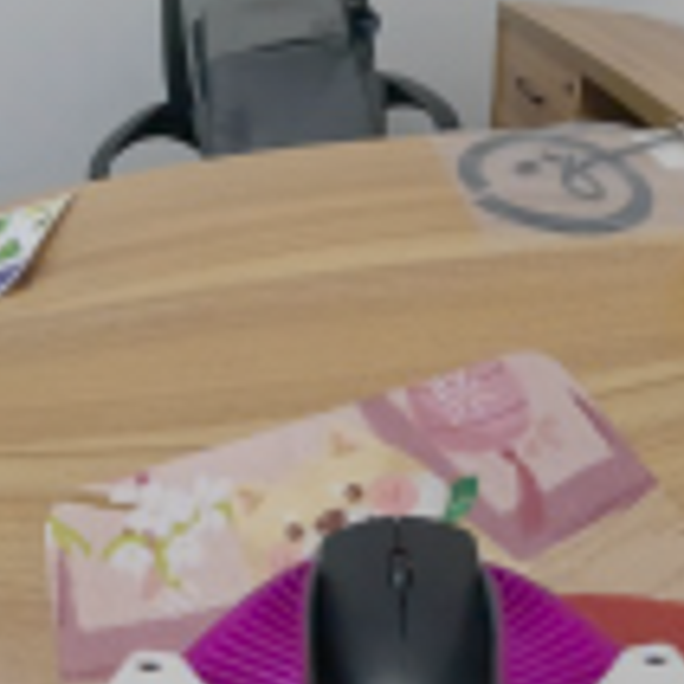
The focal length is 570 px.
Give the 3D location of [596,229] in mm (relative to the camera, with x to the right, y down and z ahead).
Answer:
(174, -80, 358)

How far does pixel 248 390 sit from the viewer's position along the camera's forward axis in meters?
0.271

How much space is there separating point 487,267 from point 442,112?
0.667 m

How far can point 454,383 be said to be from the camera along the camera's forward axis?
26.1cm

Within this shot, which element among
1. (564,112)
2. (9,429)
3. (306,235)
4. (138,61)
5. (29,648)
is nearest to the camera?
(29,648)

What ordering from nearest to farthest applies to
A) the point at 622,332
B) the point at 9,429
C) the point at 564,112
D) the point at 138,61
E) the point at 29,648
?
the point at 29,648 < the point at 9,429 < the point at 622,332 < the point at 564,112 < the point at 138,61

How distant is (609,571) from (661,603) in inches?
1.00

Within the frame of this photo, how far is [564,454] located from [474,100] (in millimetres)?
1504

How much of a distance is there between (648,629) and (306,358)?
20.1 cm

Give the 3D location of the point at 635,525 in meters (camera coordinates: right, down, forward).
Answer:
(0.117, 0.075, 0.198)

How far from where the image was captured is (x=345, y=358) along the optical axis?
0.928 ft

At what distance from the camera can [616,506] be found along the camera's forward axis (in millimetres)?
206

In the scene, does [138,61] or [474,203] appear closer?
[474,203]

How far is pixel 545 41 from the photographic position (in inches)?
34.14

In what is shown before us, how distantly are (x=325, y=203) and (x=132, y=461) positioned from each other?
22.9cm

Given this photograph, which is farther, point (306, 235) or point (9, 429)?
point (306, 235)

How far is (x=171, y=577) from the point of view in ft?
0.655

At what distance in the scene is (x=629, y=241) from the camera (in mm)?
346

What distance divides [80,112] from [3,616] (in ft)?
5.192

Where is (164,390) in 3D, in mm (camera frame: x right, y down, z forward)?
(-90, 24, 275)

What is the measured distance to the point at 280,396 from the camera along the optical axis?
26.7 cm

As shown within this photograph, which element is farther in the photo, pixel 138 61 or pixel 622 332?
pixel 138 61

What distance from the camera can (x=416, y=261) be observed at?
337 millimetres
